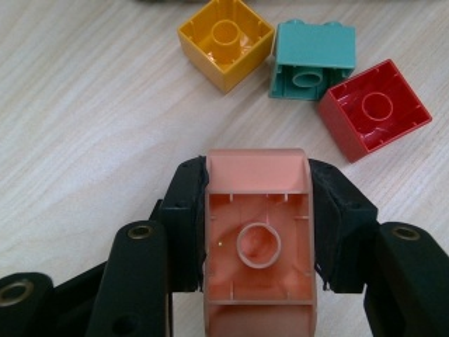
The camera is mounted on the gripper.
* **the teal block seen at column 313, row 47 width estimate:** 32 mm
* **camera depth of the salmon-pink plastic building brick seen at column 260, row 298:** 86 mm
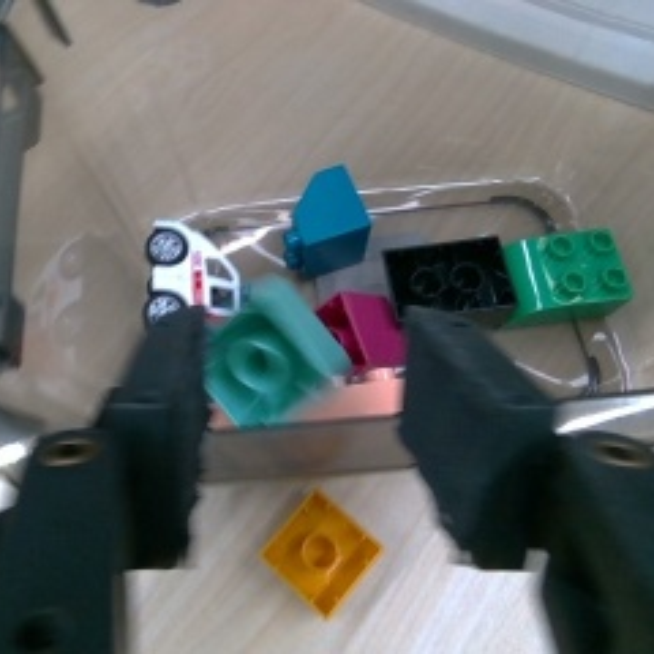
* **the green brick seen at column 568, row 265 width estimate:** 43 mm
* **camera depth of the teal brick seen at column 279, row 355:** 169 mm
